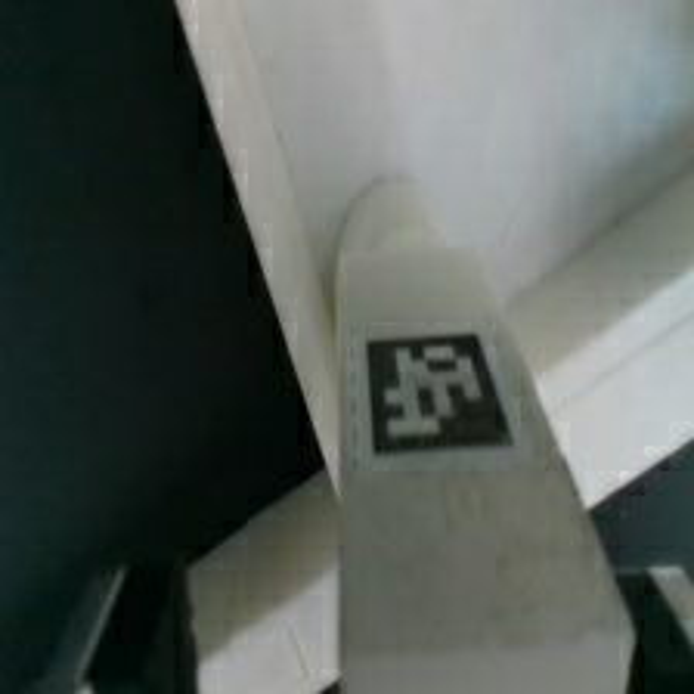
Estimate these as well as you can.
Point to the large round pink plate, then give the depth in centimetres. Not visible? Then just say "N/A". N/A
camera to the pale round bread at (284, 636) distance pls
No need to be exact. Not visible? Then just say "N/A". N/A
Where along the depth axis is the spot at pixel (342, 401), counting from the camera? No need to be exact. 8 cm
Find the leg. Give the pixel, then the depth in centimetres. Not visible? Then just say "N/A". (429, 466), 7 cm
